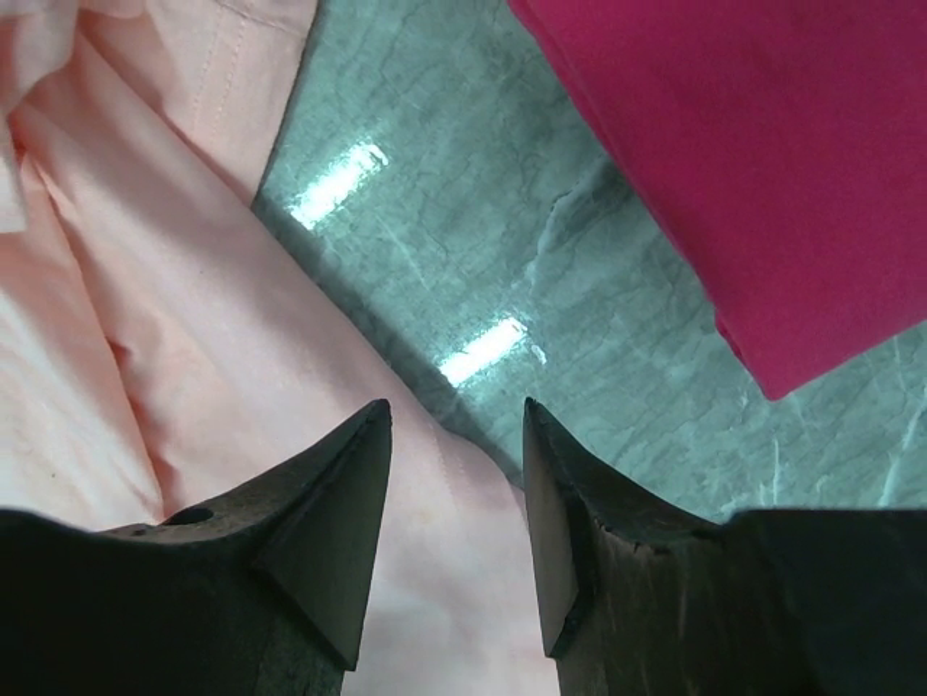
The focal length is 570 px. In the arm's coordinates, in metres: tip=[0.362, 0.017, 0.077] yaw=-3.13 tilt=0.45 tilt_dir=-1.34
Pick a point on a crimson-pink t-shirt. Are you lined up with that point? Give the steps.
Crimson-pink t-shirt: at (753, 145)
Spot straight below the gripper: (482, 318)
Gap right in the picture ≈ 0.071 m
Gap up in the picture ≈ 0.065 m
Picture right, in the arm's axes = (cos(yaw), sin(yaw)) = (cos(-3.13), sin(-3.13)) = (-1.000, -0.012)
Picture up, in the arm's axes = (-sin(yaw), cos(yaw)) = (0.012, -1.000)
Move = gap right * picture right + gap up * picture up = 0.071 * (-1.000, -0.012) + 0.065 * (0.012, -1.000) = (-0.070, -0.066) m
Target = tip + move = (0.362, 0.017) + (-0.070, -0.066) = (0.292, -0.049) m
Length of the move = sqrt((-0.070)^2 + (-0.066)^2) = 0.096 m
Lined up (within 0.02 m)? 0.096 >= 0.02, so no
